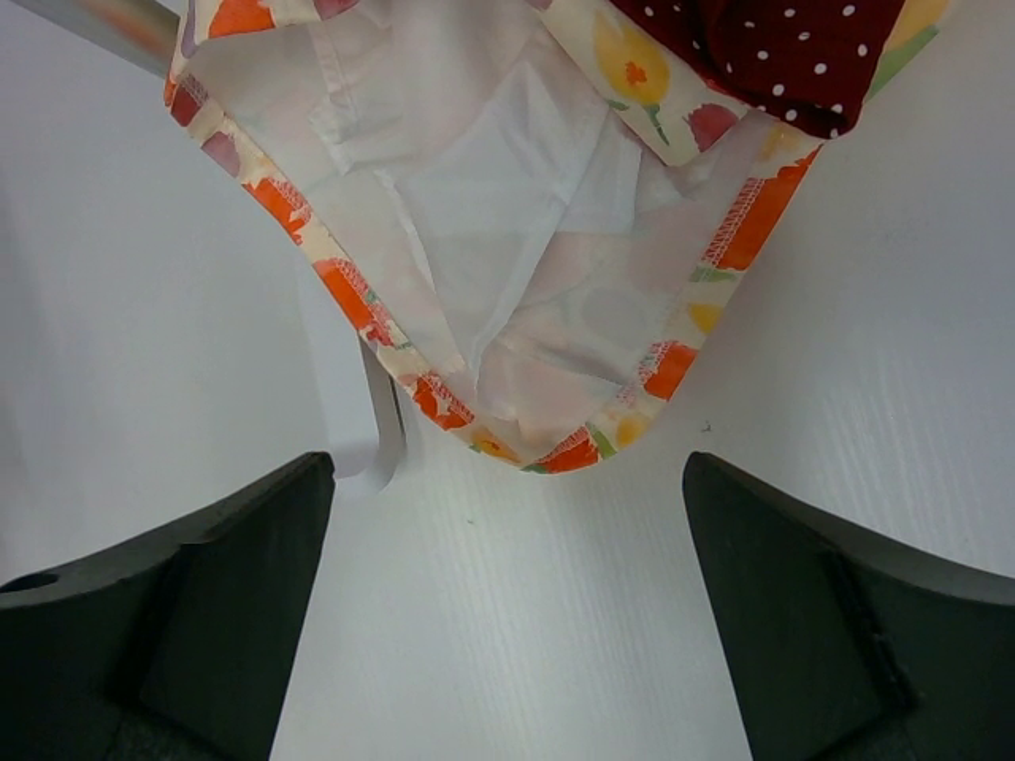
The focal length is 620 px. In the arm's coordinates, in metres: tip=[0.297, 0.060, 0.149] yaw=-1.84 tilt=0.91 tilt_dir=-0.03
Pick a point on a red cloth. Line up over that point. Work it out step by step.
Red cloth: pixel (798, 59)
Spot straight below the gripper: (589, 434)
Gap right in the picture ≈ 0.072 m
Gap up in the picture ≈ 0.109 m
Picture right, in the arm's axes = (cos(yaw), sin(yaw)) = (cos(-1.84), sin(-1.84)) = (-0.266, -0.964)
Picture up, in the arm's axes = (-sin(yaw), cos(yaw)) = (0.964, -0.266)
Move = gap right × picture right + gap up × picture up = 0.072 × (-0.266, -0.964) + 0.109 × (0.964, -0.266) = (0.086, -0.098) m
New position = tip + move = (0.297, 0.060) + (0.086, -0.098) = (0.383, -0.038) m
Length of the move = √(0.086² + (-0.098)²) = 0.130 m
Lined up before the move (within 0.02 m)? 0.130 ≥ 0.02, so no
